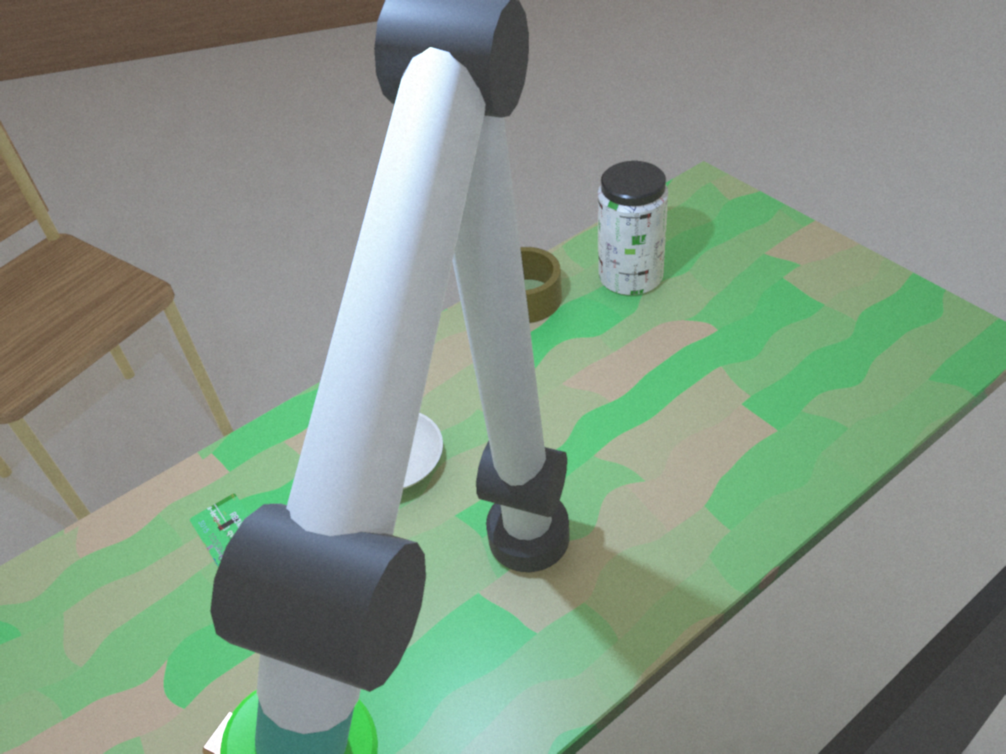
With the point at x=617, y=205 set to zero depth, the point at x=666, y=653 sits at -9.5 inches.
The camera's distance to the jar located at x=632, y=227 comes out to 42.3 inches.
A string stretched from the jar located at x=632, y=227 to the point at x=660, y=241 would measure 2.1 inches.
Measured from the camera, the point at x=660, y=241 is 43.6 inches away.
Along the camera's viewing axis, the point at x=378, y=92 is 131.5 inches out.
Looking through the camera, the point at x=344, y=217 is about 111.0 inches away.
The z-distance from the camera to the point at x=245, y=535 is 14.7 inches.
